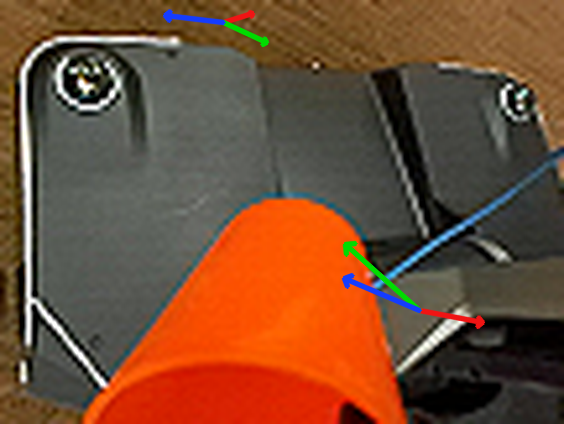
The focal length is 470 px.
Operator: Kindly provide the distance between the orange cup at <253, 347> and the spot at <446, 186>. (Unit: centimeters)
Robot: 52.1
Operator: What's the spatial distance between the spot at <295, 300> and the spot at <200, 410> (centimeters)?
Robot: 4.9
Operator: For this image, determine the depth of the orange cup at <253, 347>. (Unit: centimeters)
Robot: 9.3
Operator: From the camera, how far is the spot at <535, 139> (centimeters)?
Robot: 65.1
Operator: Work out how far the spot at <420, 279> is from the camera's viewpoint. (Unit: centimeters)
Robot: 32.0
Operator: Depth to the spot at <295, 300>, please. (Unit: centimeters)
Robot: 11.2
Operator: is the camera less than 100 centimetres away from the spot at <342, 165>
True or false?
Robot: true
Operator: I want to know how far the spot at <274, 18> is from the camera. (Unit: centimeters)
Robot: 83.6
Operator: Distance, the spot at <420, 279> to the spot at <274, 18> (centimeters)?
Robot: 65.4
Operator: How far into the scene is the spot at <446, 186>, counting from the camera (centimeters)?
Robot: 56.8
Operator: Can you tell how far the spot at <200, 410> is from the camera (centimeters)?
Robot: 13.5
